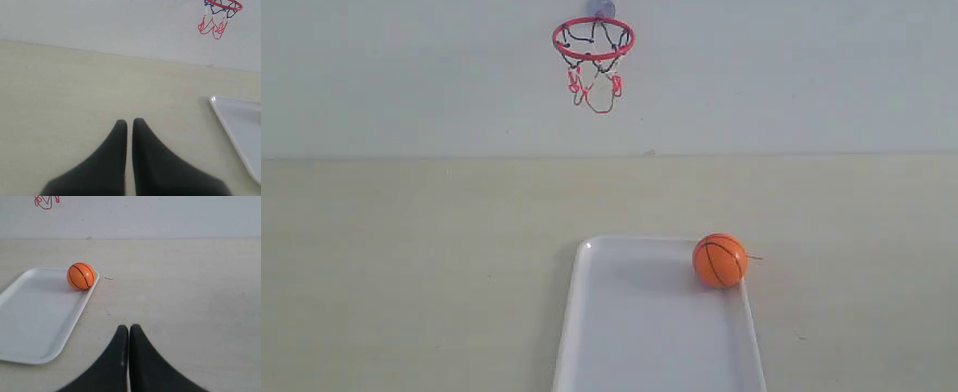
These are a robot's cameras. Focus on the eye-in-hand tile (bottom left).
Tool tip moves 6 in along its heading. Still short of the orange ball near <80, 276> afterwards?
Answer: yes
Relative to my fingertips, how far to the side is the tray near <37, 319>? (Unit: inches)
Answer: For the tray near <37, 319>: 6.7 in to the left.
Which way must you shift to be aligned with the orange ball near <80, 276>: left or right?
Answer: My answer: left.
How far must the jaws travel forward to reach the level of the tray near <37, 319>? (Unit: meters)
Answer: Something like 0.236 m.
